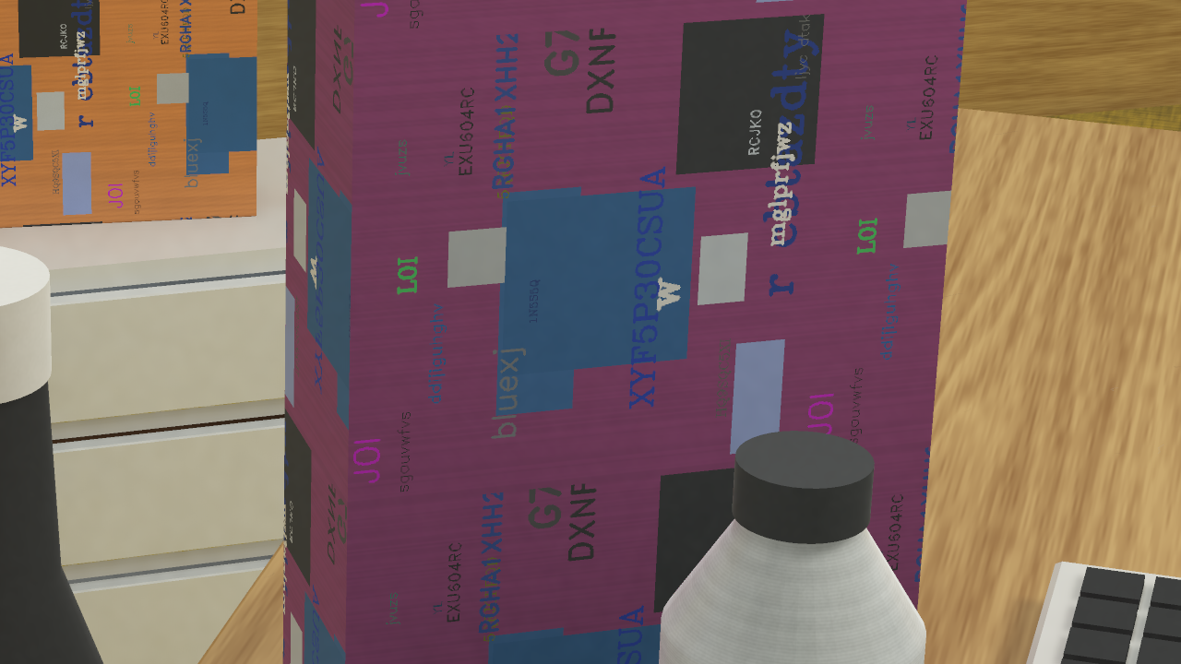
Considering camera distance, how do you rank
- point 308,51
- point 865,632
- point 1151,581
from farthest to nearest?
1. point 1151,581
2. point 308,51
3. point 865,632

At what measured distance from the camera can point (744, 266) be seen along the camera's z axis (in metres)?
0.86

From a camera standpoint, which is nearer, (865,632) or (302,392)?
(865,632)

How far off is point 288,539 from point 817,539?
0.18 metres

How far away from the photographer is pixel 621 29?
826 mm

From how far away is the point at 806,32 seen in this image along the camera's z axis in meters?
0.84

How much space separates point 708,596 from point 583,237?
0.334ft

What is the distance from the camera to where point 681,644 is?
786mm

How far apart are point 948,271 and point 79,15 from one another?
94.8 centimetres

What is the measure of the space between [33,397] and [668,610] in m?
0.23

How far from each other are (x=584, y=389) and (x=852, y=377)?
0.226 feet

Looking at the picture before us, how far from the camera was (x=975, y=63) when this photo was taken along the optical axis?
3.81 meters

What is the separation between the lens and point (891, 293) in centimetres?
87.6

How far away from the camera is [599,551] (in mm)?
877

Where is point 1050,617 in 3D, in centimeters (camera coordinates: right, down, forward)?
(12.4, 7.7, 97.9)

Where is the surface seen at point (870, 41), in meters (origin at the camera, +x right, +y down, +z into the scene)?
(0.065, -0.068, 0.848)

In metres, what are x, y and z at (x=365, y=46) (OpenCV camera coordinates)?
(-0.050, -0.063, 0.808)

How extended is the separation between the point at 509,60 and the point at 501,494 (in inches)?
4.26

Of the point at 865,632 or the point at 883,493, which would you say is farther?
the point at 883,493

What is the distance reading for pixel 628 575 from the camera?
882 mm

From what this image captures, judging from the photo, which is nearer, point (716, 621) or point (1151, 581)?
point (716, 621)

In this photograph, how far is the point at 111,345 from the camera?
2089mm

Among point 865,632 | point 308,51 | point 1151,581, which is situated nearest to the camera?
point 865,632
